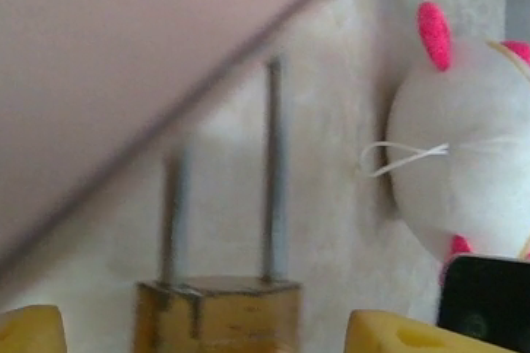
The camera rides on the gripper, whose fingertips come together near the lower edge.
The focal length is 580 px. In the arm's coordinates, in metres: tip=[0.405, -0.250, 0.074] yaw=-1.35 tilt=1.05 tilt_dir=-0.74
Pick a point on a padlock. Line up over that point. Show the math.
Padlock: at (215, 340)
Going straight down, the gripper lands at: (205, 336)
Gap right in the image ≈ -0.004 m
Gap up in the image ≈ 0.001 m
Image right, in the arm's axes = (cos(yaw), sin(yaw)) = (cos(-1.35), sin(-1.35)) = (0.219, -0.976)
Image up, in the arm's axes = (-sin(yaw), cos(yaw)) = (0.976, 0.219)
Move = gap right × image right + gap up × image up = -0.004 × (0.219, -0.976) + 0.001 × (0.976, 0.219) = (0.000, 0.004) m
Target = tip + move = (0.405, -0.250) + (0.000, 0.004) = (0.405, -0.246) m
Length of the move = √(0.000² + 0.004²) = 0.004 m
Lined up before the move (within 0.02 m)? 0.004 < 0.02, so yes
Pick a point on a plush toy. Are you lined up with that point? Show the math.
Plush toy: at (475, 140)
Going straight down, the gripper lands at: (205, 336)
Gap right in the image ≈ 0.210 m
Gap up in the image ≈ 0.039 m
Image right, in the arm's axes = (cos(yaw), sin(yaw)) = (cos(-1.35), sin(-1.35)) = (0.219, -0.976)
Image up, in the arm's axes = (-sin(yaw), cos(yaw)) = (0.976, 0.219)
Move = gap right × image right + gap up × image up = 0.210 × (0.219, -0.976) + 0.039 × (0.976, 0.219) = (0.084, -0.196) m
Target = tip + move = (0.405, -0.250) + (0.084, -0.196) = (0.489, -0.446) m
Length of the move = √(0.084² + (-0.196)²) = 0.213 m
Lined up (within 0.02 m)? 0.213 ≥ 0.02, so no
